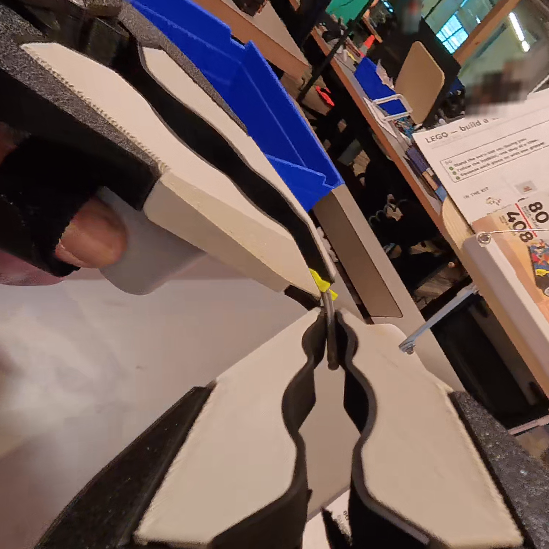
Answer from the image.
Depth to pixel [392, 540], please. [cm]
6.0

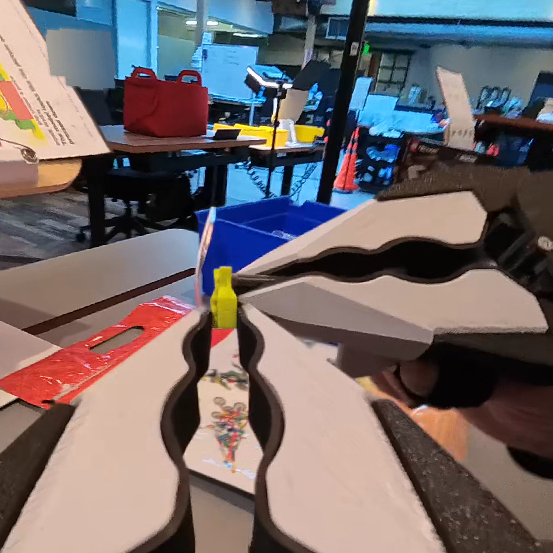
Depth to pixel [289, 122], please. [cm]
365.6

